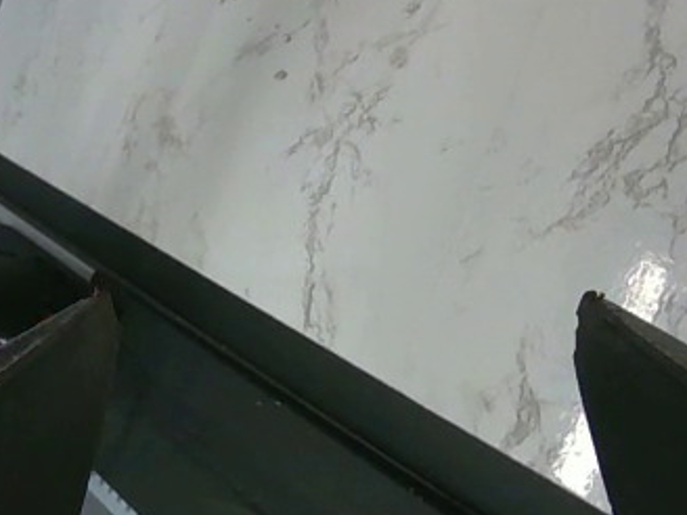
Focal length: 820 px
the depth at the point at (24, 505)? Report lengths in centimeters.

11.1 centimeters

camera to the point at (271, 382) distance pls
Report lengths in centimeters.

49.4 centimeters

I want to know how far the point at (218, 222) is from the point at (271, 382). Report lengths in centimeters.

11.3 centimeters

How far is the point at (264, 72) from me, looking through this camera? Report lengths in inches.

21.1 inches

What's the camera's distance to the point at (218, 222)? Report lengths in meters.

0.539 meters

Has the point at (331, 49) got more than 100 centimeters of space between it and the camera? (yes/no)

No

